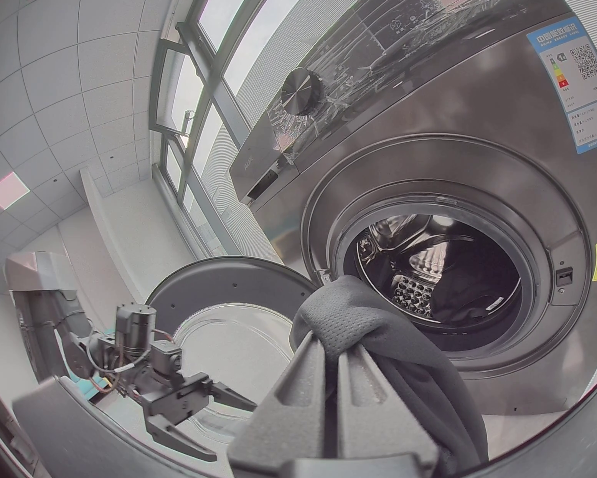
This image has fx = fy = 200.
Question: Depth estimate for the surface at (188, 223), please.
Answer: Around 3550 millimeters.

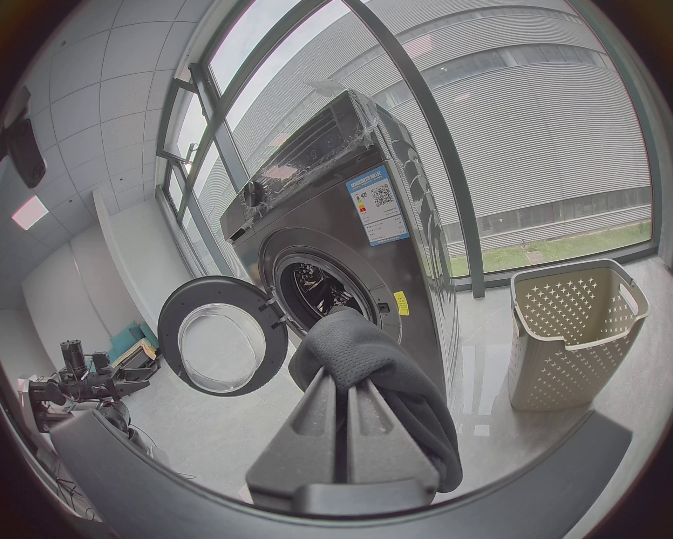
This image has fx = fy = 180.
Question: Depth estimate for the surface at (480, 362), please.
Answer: Around 525 millimeters.

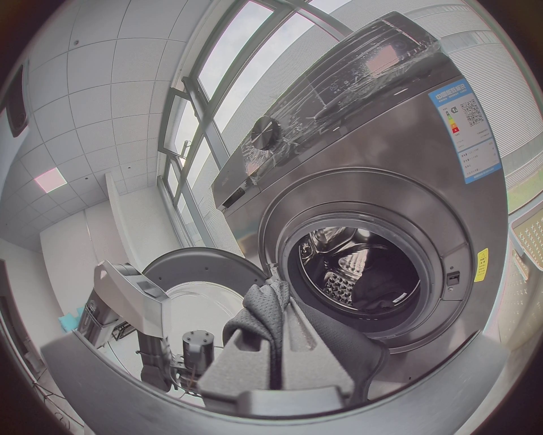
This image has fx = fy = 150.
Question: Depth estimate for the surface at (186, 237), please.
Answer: Around 3361 millimeters.

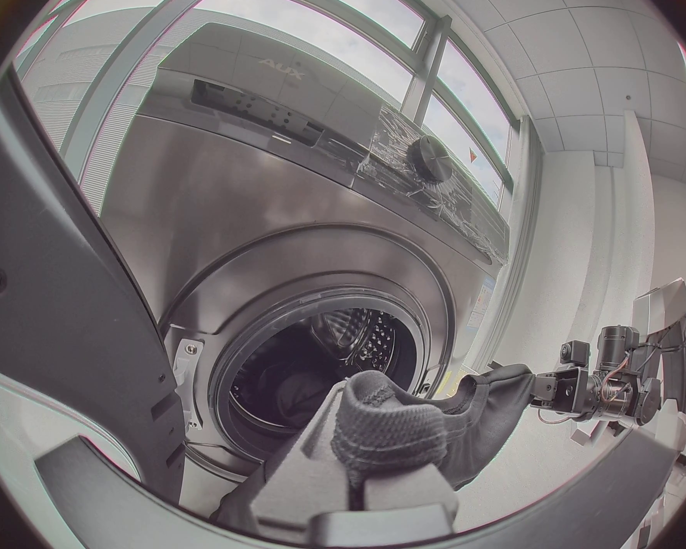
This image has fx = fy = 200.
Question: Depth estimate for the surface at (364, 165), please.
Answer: Around 177 millimeters.

